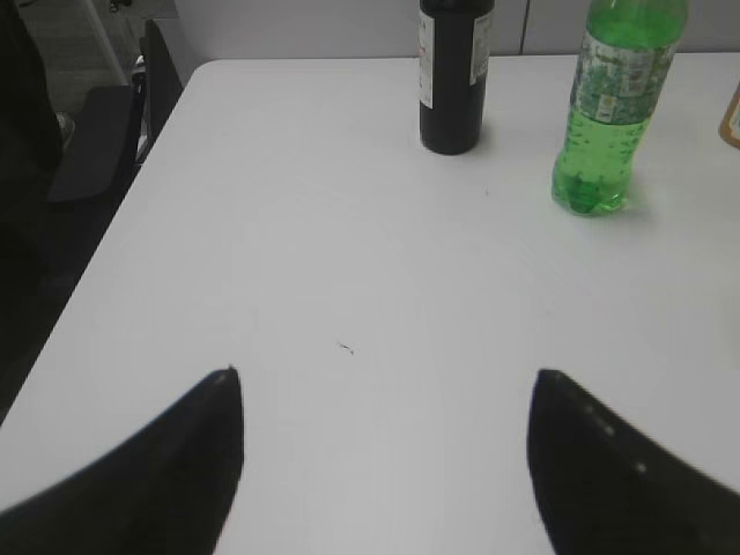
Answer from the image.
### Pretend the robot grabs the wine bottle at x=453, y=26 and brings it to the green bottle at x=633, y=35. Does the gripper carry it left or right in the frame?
Right

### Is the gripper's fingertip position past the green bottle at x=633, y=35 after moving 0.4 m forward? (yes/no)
Yes

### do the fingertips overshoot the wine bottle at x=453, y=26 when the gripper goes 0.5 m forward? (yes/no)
Yes

